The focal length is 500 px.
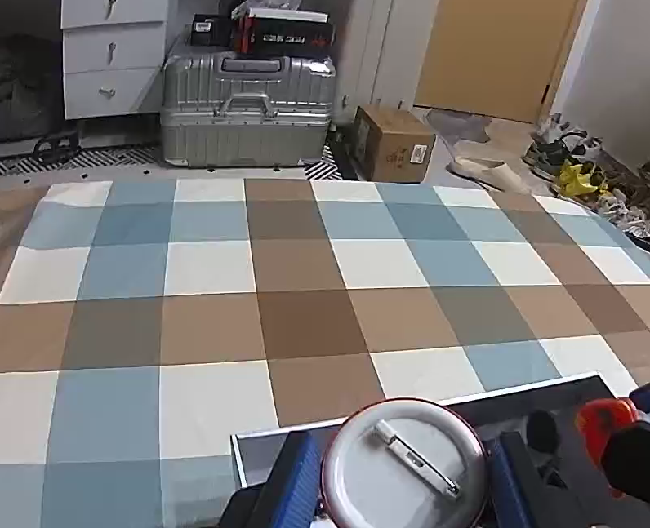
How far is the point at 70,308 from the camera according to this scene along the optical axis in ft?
1.006

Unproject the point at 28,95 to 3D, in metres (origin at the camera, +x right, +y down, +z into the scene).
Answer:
(-1.048, -0.604, 1.465)

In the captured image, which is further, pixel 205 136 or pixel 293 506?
pixel 205 136

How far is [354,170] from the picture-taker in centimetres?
153.1

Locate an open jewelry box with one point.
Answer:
[260, 447]

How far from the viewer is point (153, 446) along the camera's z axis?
0.234 metres

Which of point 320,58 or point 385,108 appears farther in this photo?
point 385,108

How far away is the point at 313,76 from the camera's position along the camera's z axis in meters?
1.304

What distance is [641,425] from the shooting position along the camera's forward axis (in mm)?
98

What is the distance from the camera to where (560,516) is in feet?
0.244

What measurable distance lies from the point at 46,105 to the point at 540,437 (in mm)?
1790

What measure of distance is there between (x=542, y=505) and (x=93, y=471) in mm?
217

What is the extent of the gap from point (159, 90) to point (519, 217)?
1.326m

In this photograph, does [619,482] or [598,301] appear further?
[598,301]

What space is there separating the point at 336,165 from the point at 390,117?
0.734 ft

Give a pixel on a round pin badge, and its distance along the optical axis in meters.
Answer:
(404, 480), 0.113 meters

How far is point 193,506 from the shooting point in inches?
8.30

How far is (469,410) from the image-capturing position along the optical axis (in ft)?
0.674

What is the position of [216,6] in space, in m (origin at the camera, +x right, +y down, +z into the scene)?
(-0.433, -0.968, 1.686)
